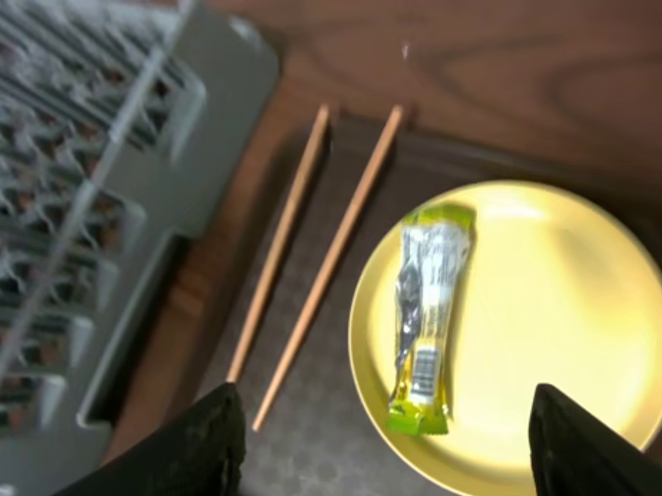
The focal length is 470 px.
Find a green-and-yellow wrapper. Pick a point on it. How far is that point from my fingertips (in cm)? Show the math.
Where the fingertips would meet: pixel (380, 426), depth ≈ 9.5 cm
Green-and-yellow wrapper: pixel (437, 224), depth ≈ 28.9 cm
Forward = object depth − fingertip depth = 28.9 − 9.5 = 19.4 cm
Right of the fingertips ≈ 3.5 cm
Down from the fingertips ≈ -5.4 cm
Total distance = √(forward² + right² + down²) = √(19.4² + 3.5² + (-5.4)²) = 20.4 cm
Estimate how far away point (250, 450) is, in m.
0.311
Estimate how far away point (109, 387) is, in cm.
33.5
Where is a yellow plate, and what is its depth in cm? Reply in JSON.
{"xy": [565, 323], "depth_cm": 27.9}
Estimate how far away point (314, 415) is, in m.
0.306
